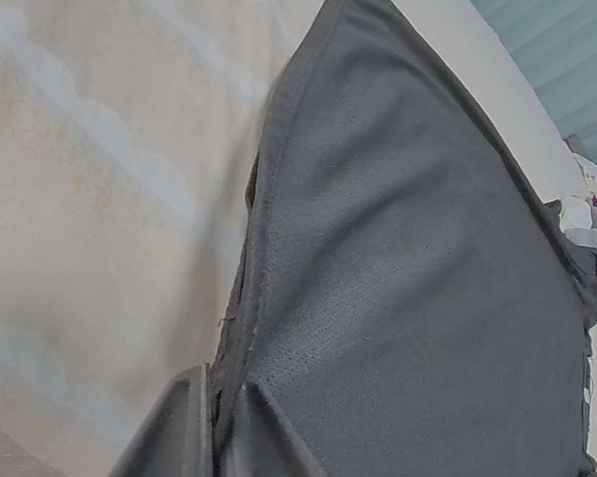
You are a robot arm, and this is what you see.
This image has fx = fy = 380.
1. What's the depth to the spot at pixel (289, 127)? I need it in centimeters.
17.4 centimeters
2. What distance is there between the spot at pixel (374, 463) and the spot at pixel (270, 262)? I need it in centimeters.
9.6 centimeters
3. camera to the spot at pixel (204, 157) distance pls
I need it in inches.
5.7 inches
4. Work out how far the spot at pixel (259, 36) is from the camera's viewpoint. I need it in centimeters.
19.4 centimeters
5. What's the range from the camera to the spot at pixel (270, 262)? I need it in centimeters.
14.4 centimeters
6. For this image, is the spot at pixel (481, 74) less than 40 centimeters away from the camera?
No
